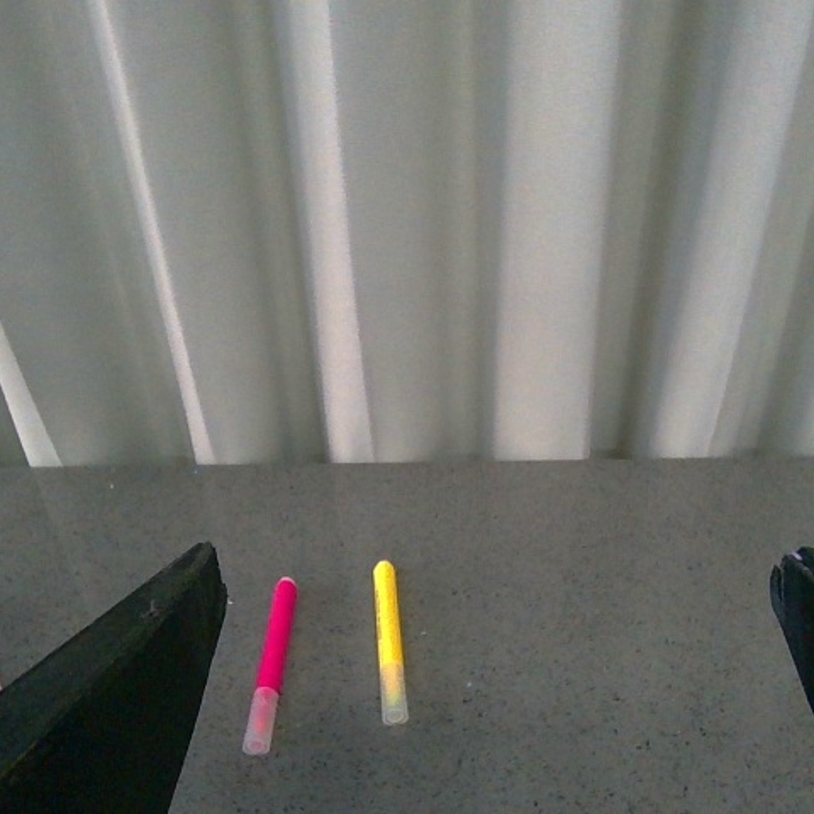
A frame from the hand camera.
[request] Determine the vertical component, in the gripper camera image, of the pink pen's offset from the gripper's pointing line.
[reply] That's 28.4 cm down, gripper frame.
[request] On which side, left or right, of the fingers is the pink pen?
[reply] I'd say left.
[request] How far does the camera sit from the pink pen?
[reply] Looks like 41.7 cm.
